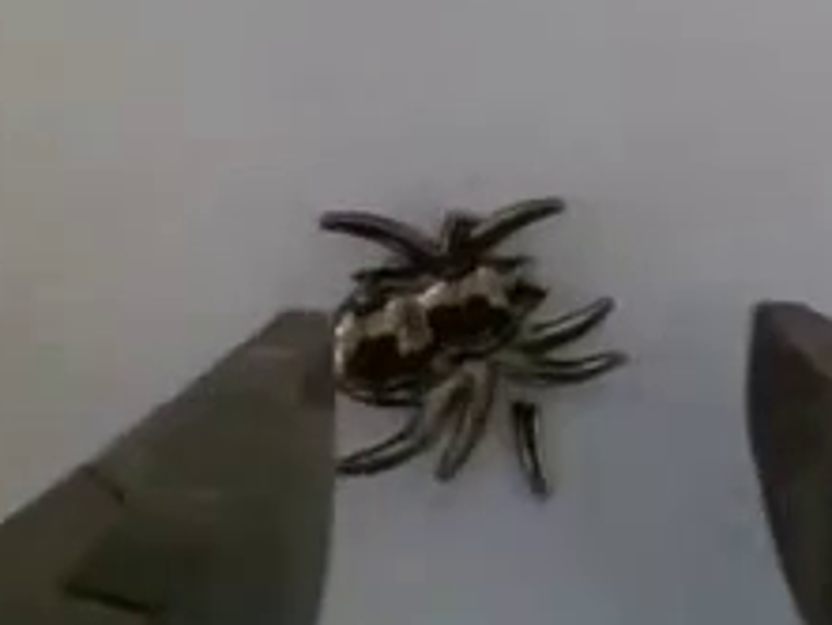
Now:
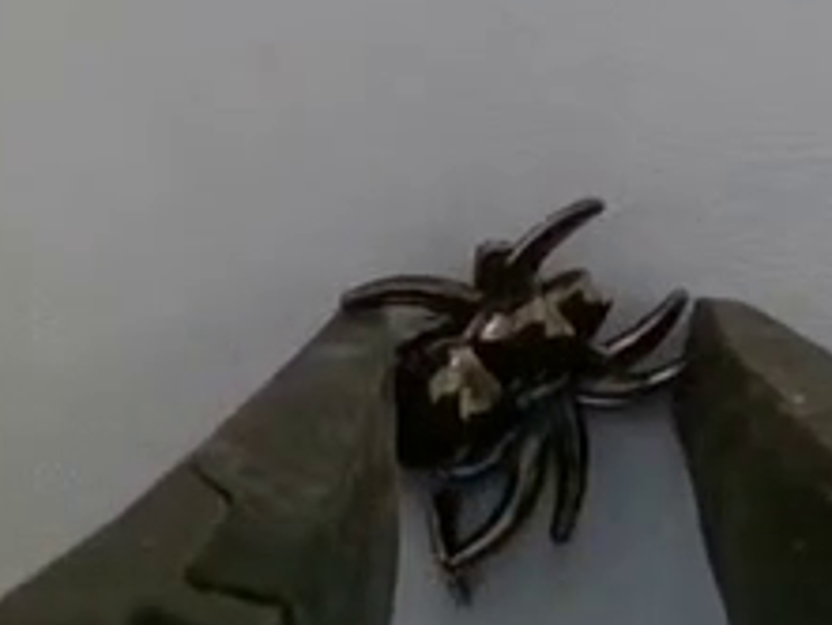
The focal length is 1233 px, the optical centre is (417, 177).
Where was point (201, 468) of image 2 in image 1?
on the gripper
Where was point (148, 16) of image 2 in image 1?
[218, 32]
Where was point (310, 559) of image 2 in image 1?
on the gripper
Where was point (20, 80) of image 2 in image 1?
[112, 85]
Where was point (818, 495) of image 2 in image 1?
on the gripper
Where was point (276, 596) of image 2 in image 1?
on the gripper
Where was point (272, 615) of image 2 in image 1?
on the gripper
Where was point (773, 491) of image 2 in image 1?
on the gripper
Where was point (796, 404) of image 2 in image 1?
on the gripper
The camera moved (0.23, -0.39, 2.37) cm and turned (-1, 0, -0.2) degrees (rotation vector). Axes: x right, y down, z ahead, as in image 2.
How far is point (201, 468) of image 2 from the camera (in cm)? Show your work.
In image 1: it moves with the camera, so can't triangulate
Depth ≈ 7.5 cm
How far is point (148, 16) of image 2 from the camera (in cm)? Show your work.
In image 1: (218, 32)
Lens distortion: small
Corrected for the turn = (218, 32) rotated by (1, 0, 0.2) degrees = (218, 9)
Disparity in x = 218 - 148 = 70 px
Pixels from centre = 218 - 417 = -199 px
Depth = (focal length × move right - pixels from centre × move ahead) / disparity = (1233 × 0.23 - (-199) × 2.37) / 70 = (283.59 - (-471.63)) / 70 = 755.22 / 70 = 10.8 cm
